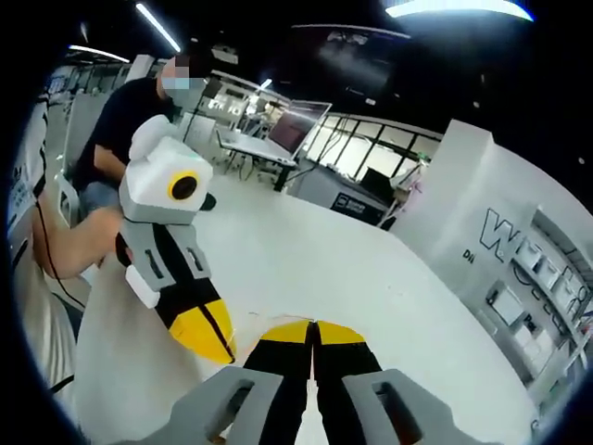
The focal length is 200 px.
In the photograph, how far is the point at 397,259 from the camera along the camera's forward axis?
780 mm

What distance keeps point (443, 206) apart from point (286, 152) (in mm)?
2556

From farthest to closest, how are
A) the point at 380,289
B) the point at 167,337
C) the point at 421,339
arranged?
the point at 380,289
the point at 421,339
the point at 167,337

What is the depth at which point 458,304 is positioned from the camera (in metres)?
0.701

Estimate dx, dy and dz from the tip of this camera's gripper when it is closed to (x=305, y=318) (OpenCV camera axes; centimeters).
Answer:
(-1.5, 7.6, 15.2)

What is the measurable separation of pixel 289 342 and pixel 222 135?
0.683 m

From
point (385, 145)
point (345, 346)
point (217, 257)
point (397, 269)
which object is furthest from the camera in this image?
point (385, 145)

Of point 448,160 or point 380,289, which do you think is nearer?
point 380,289

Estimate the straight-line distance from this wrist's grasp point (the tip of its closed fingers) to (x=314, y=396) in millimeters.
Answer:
140

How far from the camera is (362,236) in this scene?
31.66 inches

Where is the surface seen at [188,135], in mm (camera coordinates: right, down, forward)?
(-2217, -1794, 2853)

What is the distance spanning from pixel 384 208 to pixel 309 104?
246.5 cm

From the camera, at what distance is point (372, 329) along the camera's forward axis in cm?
32.3

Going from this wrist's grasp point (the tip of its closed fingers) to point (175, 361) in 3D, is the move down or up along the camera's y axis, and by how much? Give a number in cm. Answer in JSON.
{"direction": "down", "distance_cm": 7.3}

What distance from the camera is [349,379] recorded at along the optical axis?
5.7cm

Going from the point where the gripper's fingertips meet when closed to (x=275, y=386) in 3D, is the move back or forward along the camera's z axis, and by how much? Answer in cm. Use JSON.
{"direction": "back", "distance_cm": 7.4}

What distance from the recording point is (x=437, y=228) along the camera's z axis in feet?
7.605

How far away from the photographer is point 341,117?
16.279 ft

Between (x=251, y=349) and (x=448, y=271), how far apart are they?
286.1 centimetres

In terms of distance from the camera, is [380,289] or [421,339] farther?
[380,289]

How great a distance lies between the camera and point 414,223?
2.581m

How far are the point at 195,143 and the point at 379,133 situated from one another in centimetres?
404.3

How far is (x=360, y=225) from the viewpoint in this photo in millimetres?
953

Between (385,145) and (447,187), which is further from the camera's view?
(385,145)

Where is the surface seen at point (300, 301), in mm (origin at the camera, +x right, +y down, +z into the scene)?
(-11, 114, 308)

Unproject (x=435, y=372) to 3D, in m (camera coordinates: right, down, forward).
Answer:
(0.263, 0.290, 0.263)

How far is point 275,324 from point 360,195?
246.2 cm
